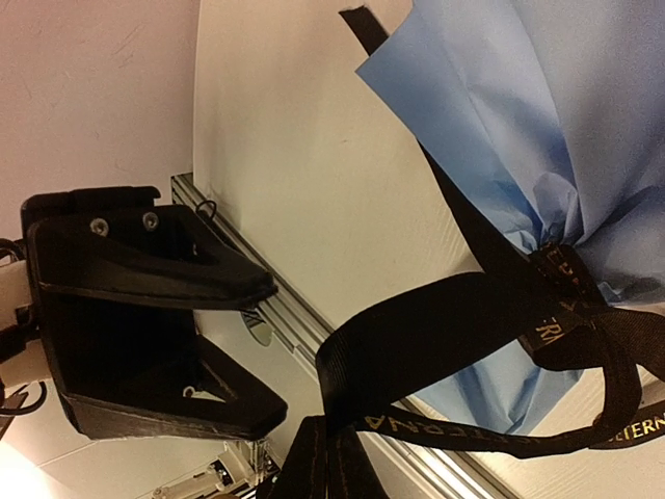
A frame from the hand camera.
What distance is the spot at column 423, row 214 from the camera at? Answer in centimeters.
I'd say 27.1 centimeters.
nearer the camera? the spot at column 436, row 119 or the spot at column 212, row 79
It looks like the spot at column 436, row 119 is nearer.
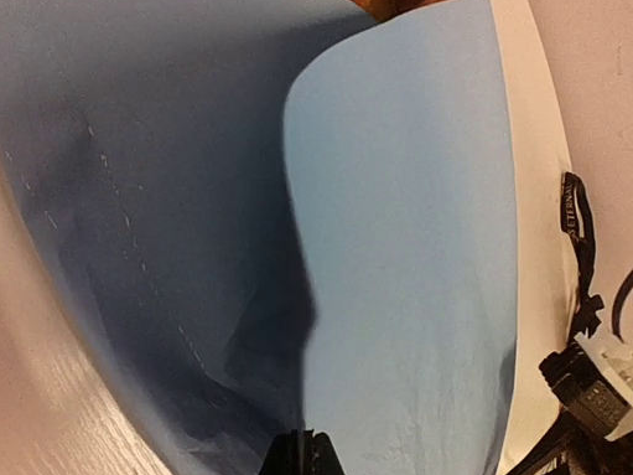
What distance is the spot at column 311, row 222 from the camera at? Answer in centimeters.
I'd say 17.7 centimeters.
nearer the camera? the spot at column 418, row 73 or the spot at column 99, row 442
It looks like the spot at column 99, row 442 is nearer.
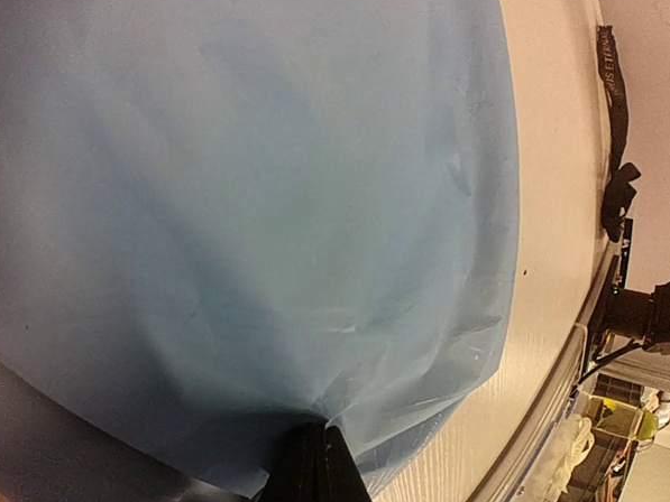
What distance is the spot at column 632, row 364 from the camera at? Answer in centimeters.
I'd say 57.8 centimeters.
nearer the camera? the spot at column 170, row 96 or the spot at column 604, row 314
It looks like the spot at column 170, row 96 is nearer.
